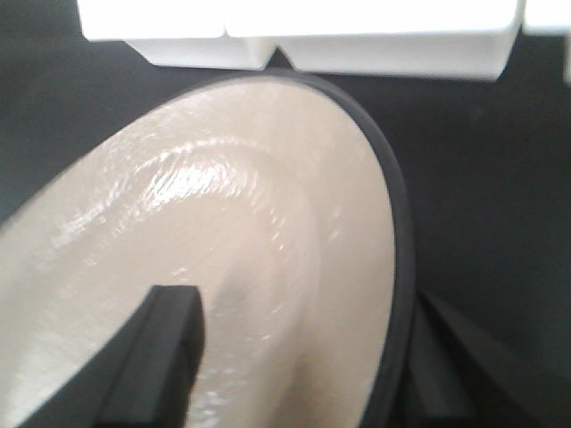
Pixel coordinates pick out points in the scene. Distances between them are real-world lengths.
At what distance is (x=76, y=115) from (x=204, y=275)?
31.3cm

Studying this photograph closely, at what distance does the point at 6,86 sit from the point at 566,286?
595 mm

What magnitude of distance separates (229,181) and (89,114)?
11.02 inches

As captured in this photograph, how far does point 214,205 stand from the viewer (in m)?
0.193

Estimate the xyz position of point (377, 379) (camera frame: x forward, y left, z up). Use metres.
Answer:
(0.094, -0.020, -0.038)

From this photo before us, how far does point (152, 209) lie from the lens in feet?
0.689

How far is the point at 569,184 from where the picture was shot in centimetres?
20.0

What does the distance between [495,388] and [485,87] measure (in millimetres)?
207

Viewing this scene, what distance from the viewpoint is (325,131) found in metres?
0.159

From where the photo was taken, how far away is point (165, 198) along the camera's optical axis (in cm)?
20.8

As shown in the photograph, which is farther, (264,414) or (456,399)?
(264,414)

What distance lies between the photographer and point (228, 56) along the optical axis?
1.065 feet

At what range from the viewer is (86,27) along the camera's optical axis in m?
0.336

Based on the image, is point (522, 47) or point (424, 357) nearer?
point (424, 357)

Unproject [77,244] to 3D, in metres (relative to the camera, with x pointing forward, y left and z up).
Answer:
(0.221, 0.103, -0.023)

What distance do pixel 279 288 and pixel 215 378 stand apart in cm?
3.7

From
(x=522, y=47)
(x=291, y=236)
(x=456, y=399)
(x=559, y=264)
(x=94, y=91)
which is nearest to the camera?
(x=456, y=399)

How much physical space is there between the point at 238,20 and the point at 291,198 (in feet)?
0.490

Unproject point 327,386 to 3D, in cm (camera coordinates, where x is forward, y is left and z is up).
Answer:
(11.3, -1.1, -4.8)

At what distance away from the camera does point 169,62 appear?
378 mm

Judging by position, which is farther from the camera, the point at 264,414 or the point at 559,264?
the point at 559,264

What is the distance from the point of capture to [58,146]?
405 mm

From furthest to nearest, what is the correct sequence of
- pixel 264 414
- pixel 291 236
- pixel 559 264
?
1. pixel 559 264
2. pixel 291 236
3. pixel 264 414
